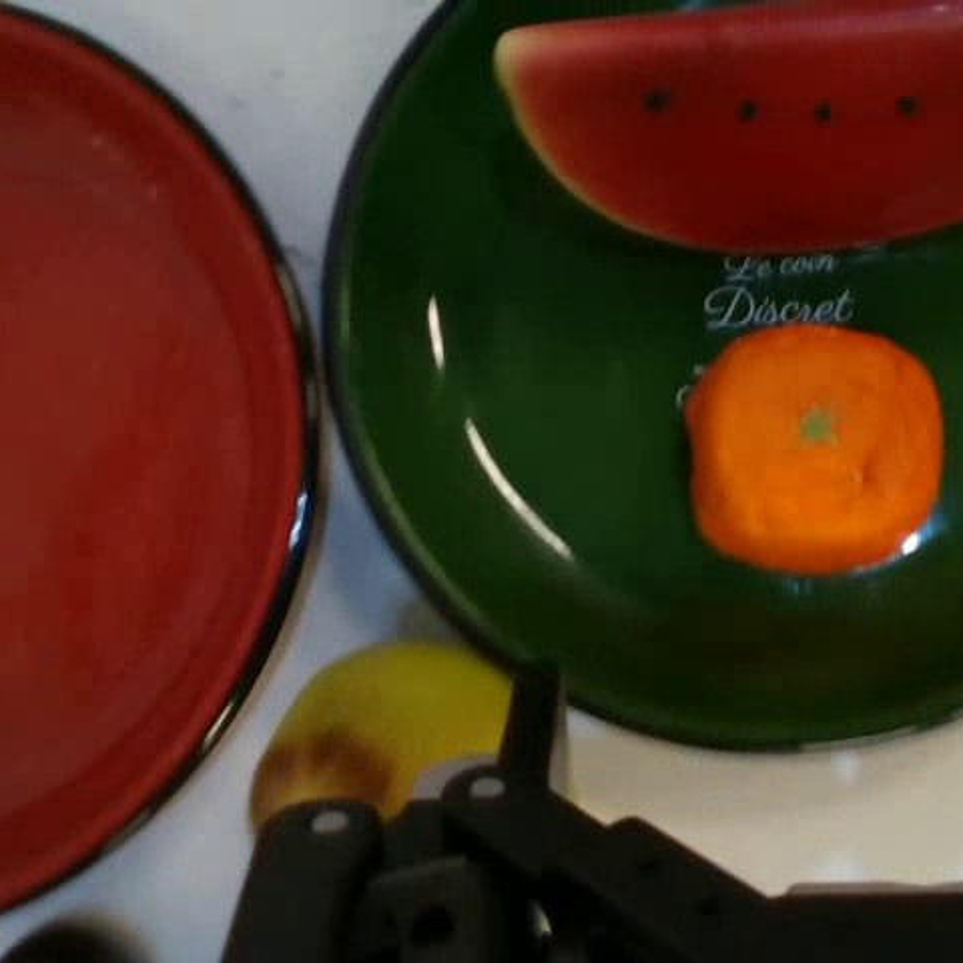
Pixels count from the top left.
### From this photo, how wide is the orange, in m?
Approximately 0.06 m.

### How far does the camera sit from the green plate, in m?
Approximately 0.33 m.

### Q: distance between the orange at (815, 448) and the green plate at (486, 364), in m?
Approximately 0.10 m.

